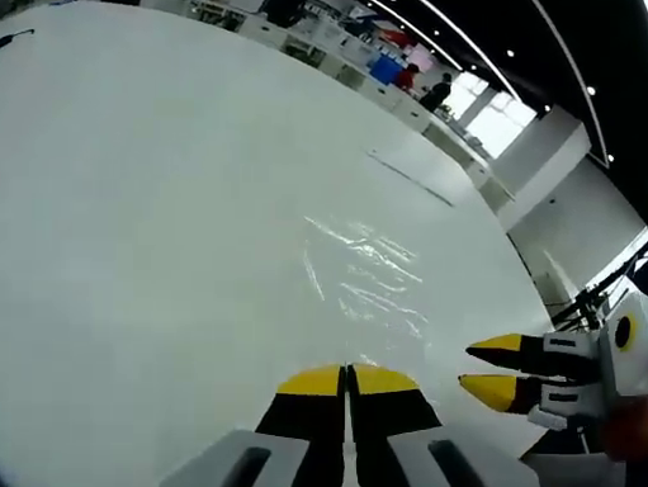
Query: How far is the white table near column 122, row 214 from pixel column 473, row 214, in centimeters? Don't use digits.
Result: Eighty-four centimetres
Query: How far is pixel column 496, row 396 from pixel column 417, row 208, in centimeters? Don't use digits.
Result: Forty centimetres
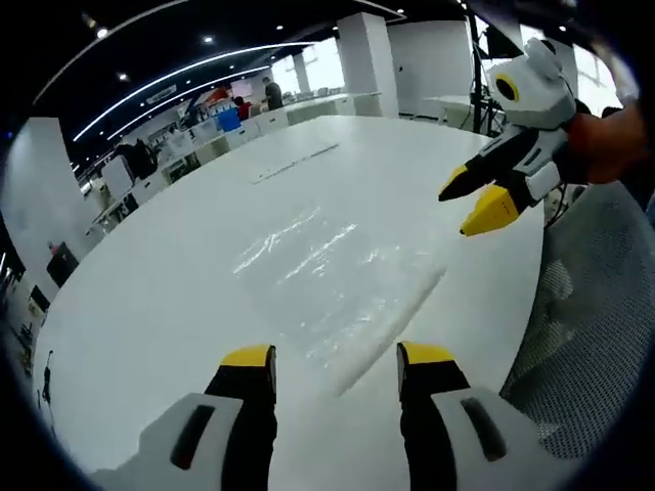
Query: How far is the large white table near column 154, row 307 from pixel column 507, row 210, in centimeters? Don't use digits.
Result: Forty-five centimetres
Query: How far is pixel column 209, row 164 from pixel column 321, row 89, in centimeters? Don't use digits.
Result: Four hundred two centimetres
